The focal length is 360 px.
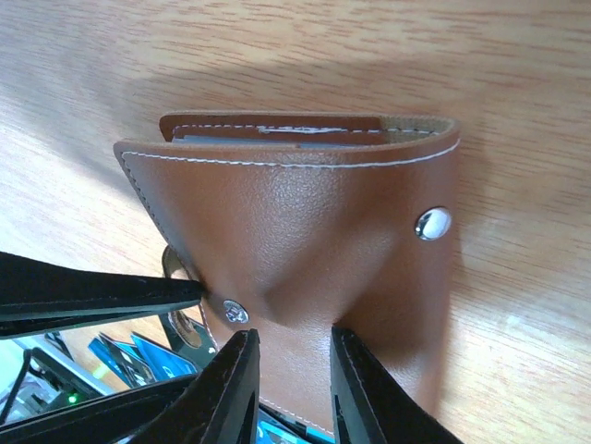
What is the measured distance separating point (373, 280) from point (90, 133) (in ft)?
0.341

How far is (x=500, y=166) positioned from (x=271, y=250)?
48mm

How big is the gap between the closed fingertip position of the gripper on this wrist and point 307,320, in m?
0.009

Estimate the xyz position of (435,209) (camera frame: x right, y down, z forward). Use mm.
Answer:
(25, -2, 62)

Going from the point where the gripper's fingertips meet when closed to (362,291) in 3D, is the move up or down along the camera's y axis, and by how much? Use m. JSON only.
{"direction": "up", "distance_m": 0.018}

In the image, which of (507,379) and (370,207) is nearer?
(370,207)

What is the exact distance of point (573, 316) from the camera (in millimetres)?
71

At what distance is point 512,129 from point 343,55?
0.031 m

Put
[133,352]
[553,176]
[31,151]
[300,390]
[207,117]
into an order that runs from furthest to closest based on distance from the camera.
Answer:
1. [133,352]
2. [31,151]
3. [300,390]
4. [207,117]
5. [553,176]

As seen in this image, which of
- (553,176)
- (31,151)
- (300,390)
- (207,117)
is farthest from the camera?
(31,151)

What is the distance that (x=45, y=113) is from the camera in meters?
0.127

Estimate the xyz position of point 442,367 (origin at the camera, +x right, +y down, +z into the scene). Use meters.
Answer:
(0.041, 0.040, 0.097)

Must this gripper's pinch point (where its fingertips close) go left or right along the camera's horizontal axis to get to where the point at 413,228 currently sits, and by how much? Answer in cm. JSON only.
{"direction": "right", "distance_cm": 2.1}

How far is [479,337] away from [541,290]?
2.1 cm

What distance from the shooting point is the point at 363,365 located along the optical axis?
71 mm

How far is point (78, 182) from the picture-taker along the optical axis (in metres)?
0.144

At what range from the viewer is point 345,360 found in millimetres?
76

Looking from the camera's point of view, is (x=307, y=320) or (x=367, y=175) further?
(x=307, y=320)

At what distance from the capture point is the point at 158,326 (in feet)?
0.630

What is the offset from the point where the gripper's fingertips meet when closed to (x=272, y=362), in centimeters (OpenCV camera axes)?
(-0.7, 1.1, 1.9)

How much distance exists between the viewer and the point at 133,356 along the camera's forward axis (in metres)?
0.250

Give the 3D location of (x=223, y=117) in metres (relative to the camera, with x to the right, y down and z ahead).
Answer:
(-0.016, -0.023, 0.082)

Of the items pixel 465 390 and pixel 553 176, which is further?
pixel 465 390

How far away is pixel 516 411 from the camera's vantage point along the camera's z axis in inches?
3.70

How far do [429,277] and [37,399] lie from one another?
54.2 centimetres

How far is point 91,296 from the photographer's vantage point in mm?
90
